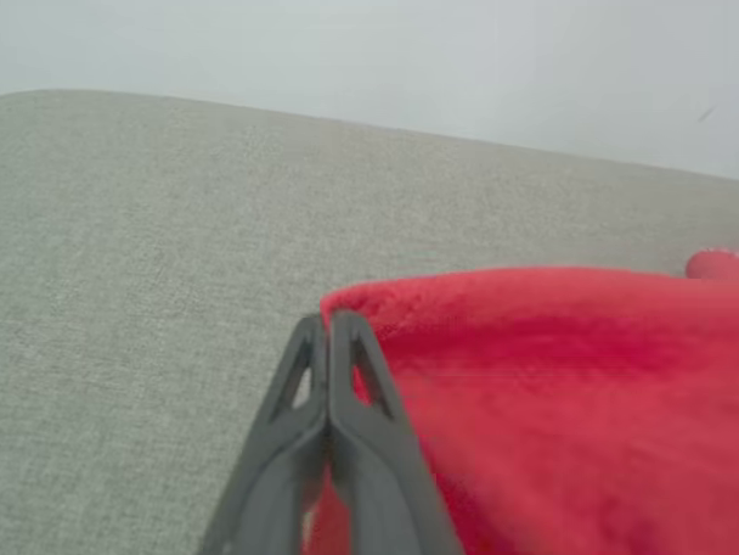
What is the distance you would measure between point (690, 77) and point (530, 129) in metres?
0.143

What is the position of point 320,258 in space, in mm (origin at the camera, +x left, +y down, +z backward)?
(23, -8, -261)

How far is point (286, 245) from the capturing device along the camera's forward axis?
0.872 ft

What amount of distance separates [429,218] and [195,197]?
11.9 centimetres

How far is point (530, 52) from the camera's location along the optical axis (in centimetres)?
54.8

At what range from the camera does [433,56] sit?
21.70 inches

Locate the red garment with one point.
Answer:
[708,459]

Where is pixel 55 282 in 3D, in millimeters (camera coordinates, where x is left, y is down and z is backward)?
(129, 2, -228)

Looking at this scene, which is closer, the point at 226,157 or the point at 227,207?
the point at 227,207

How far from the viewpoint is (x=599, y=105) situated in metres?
0.570

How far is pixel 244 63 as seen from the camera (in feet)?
1.831

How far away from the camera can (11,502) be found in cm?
15.5

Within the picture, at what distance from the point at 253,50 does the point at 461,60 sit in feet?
0.630

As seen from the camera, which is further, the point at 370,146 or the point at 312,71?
the point at 312,71

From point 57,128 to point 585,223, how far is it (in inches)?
12.61

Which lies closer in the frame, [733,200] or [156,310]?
[156,310]

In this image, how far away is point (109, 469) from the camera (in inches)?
6.59

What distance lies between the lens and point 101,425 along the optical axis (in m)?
0.179
